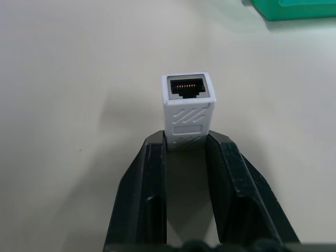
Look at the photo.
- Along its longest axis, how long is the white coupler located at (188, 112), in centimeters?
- 3.0 cm.
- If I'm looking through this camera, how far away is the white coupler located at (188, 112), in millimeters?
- 82 mm.
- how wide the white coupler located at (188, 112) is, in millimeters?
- 19 mm.
